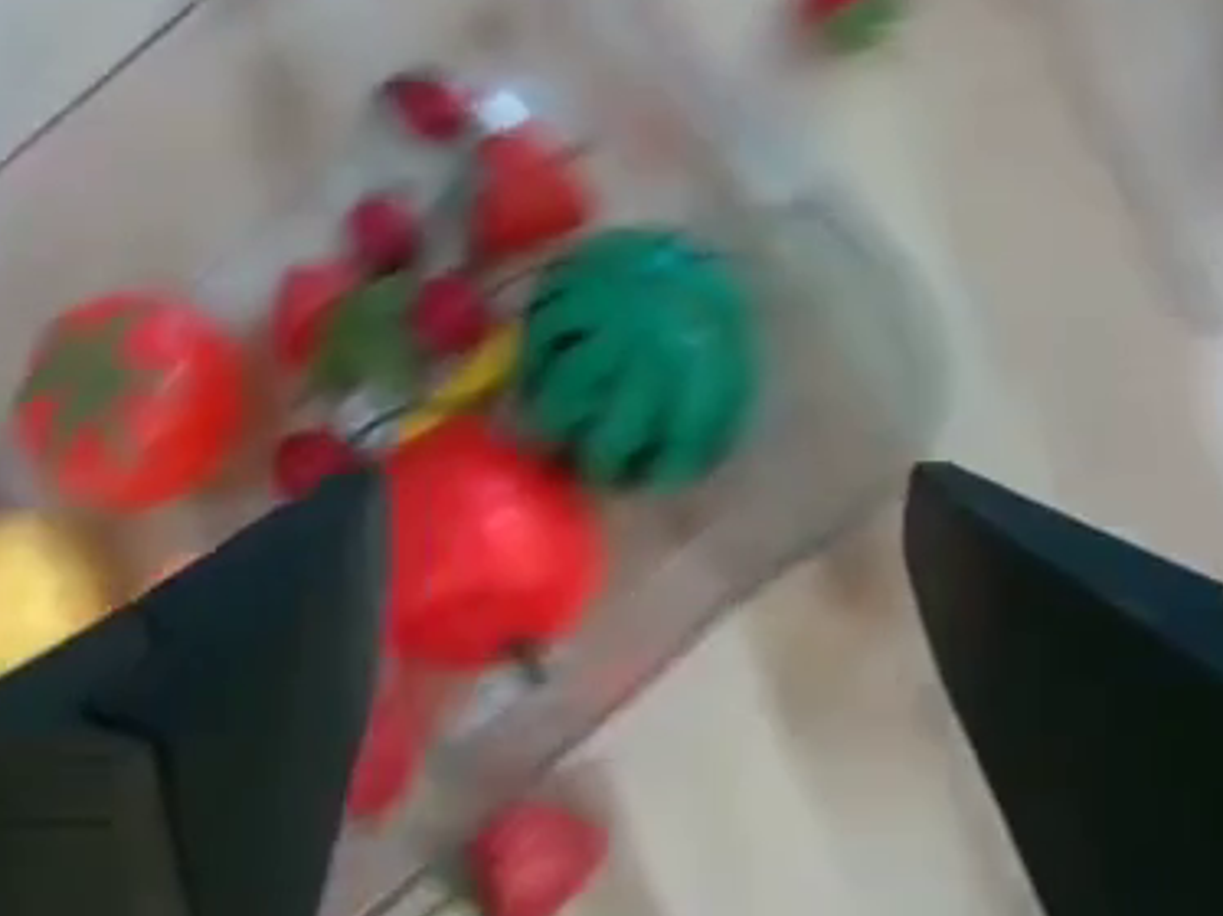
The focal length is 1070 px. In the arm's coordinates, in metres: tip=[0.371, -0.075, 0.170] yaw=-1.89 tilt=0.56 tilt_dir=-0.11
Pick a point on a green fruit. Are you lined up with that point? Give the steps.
Green fruit: pixel (636, 377)
Going straight down, the gripper lands at: (703, 519)
Error right in the image ≈ -0.013 m
Error up in the image ≈ 0.030 m
Image right, in the arm's axes = (cos(yaw), sin(yaw)) = (cos(-1.89), sin(-1.89)) = (-0.314, -0.949)
Image up, in the arm's axes = (-sin(yaw), cos(yaw)) = (0.949, -0.314)
Move = error right * image right + error up * image up = -0.013 * (-0.314, -0.949) + 0.030 * (0.949, -0.314) = (0.033, 0.003) m
Target = tip + move = (0.371, -0.075) + (0.033, 0.003) = (0.404, -0.072) m
Length of the move = sqrt(0.033^2 + 0.003^2) = 0.033 m
Lined up (within 0.02 m)? 0.033 >= 0.02, so no
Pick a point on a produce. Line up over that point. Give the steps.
Produce: pixel (129, 397)
Going straight down, the gripper lands at: (703, 519)
Error right in the image ≈ -0.132 m
Error up in the image ≈ 0.027 m
Image right, in the arm's axes = (cos(yaw), sin(yaw)) = (cos(-1.89), sin(-1.89)) = (-0.314, -0.949)
Image up, in the arm's axes = (-sin(yaw), cos(yaw)) = (0.949, -0.314)
Move = error right * image right + error up * image up = -0.132 * (-0.314, -0.949) + 0.027 * (0.949, -0.314) = (0.067, 0.117) m
Target = tip + move = (0.371, -0.075) + (0.067, 0.117) = (0.438, 0.042) m
Length of the move = sqrt(0.067^2 + 0.117^2) = 0.135 m
Lined up to begin with (within 0.02 m)? 0.135 >= 0.02, so no
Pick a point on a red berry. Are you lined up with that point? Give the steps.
Red berry: pixel (446, 315)
Going straight down, the gripper lands at: (703, 519)
Error right in the image ≈ -0.063 m
Error up in the image ≈ 0.051 m
Image right, in the arm's axes = (cos(yaw), sin(yaw)) = (cos(-1.89), sin(-1.89)) = (-0.314, -0.949)
Image up, in the arm's axes = (-sin(yaw), cos(yaw)) = (0.949, -0.314)
Move = error right * image right + error up * image up = -0.063 * (-0.314, -0.949) + 0.051 * (0.949, -0.314) = (0.068, 0.044) m
Target = tip + move = (0.371, -0.075) + (0.068, 0.044) = (0.439, -0.031) m
Length of the move = sqrt(0.068^2 + 0.044^2) = 0.081 m
Lined up (within 0.02 m)? 0.081 >= 0.02, so no
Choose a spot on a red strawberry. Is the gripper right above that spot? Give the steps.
Red strawberry: pixel (541, 848)
Going straight down, the gripper lands at: (703, 519)
Error right in the image ≈ -0.038 m
Error up in the image ≈ -0.078 m
Image right, in the arm's axes = (cos(yaw), sin(yaw)) = (cos(-1.89), sin(-1.89)) = (-0.314, -0.949)
Image up, in the arm's axes = (-sin(yaw), cos(yaw)) = (0.949, -0.314)
Move = error right * image right + error up * image up = -0.038 * (-0.314, -0.949) + (-0.078) * (0.949, -0.314) = (-0.062, 0.061) m
Target = tip + move = (0.371, -0.075) + (-0.062, 0.061) = (0.309, -0.014) m
Length of the move = sqrt((-0.062)^2 + 0.061^2) = 0.087 m
Lined up (within 0.02 m)? 0.087 >= 0.02, so no
